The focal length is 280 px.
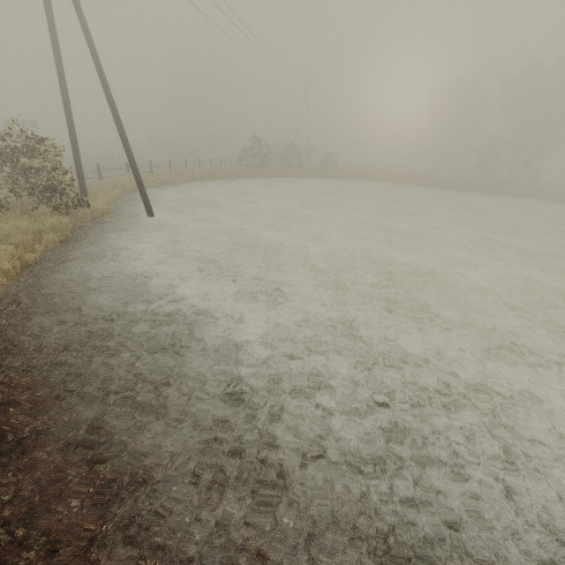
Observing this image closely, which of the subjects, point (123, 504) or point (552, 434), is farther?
point (552, 434)

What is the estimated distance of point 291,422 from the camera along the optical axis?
376cm

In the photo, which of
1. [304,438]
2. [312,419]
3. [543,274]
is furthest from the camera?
[543,274]

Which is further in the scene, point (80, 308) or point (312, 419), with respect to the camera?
point (80, 308)

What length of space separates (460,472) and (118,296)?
265 inches

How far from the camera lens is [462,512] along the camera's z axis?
299 centimetres

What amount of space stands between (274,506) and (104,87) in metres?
13.8

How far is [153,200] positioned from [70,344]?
490 inches

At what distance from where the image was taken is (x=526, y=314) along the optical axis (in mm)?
7359

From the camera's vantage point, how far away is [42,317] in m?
5.32

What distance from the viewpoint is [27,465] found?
9.80 feet

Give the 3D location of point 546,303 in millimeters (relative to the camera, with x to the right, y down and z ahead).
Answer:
(7535, 593, 8078)

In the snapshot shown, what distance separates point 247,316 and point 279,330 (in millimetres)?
807

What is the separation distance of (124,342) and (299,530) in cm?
385

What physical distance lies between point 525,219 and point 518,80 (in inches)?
1214

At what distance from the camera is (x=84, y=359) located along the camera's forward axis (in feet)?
14.6

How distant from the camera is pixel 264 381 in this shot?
4.37 meters

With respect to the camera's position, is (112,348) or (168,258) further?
(168,258)

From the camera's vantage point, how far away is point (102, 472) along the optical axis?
299cm

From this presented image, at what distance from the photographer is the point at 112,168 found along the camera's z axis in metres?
23.1

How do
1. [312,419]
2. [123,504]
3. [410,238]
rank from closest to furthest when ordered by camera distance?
[123,504]
[312,419]
[410,238]

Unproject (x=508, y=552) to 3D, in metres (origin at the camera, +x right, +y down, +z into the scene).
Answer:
(2.16, 2.59, 2.71)
